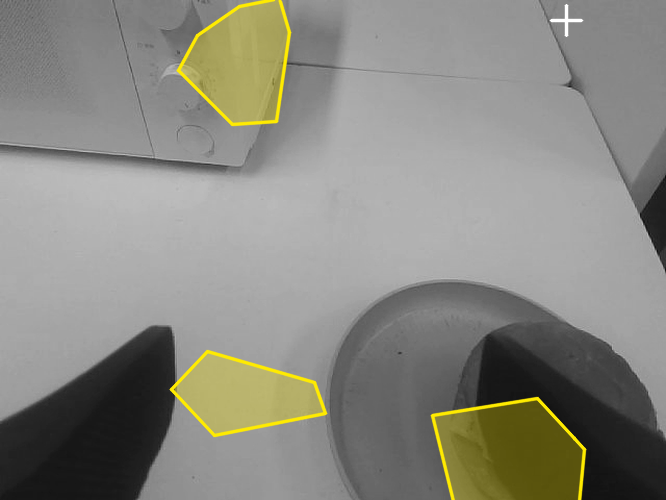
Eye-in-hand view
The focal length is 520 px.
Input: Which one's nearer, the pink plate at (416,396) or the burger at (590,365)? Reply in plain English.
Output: Between the pink plate at (416,396) and the burger at (590,365), the one more in the foreground is the burger.
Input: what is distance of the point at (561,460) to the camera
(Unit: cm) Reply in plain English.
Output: Along the camera's viewing axis, the point at (561,460) is 9cm out.
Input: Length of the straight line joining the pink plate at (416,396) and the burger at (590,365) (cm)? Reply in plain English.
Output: The distance separating the pink plate at (416,396) and the burger at (590,365) is roughly 13cm.
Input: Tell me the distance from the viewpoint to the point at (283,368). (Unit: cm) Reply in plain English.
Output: The distance from the camera to the point at (283,368) is 39cm.
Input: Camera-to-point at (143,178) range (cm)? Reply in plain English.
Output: In this image, the depth of the point at (143,178) is roughly 54cm.
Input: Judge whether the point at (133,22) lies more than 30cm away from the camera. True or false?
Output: true
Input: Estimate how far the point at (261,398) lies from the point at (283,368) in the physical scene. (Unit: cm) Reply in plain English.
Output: The actual distance between the point at (283,368) and the point at (261,398) is close to 3cm.
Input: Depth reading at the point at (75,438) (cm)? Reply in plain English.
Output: The distance between the lens and the point at (75,438) is 7cm.
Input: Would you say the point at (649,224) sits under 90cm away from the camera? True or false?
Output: true
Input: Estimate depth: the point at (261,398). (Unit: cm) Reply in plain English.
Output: The estimated depth of the point at (261,398) from the camera is 38cm.
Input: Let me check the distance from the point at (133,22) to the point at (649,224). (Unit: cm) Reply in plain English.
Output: The distance from the point at (133,22) to the point at (649,224) is 55cm.
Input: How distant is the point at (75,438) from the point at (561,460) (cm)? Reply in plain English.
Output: The distance from the point at (561,460) to the point at (75,438) is 7cm.
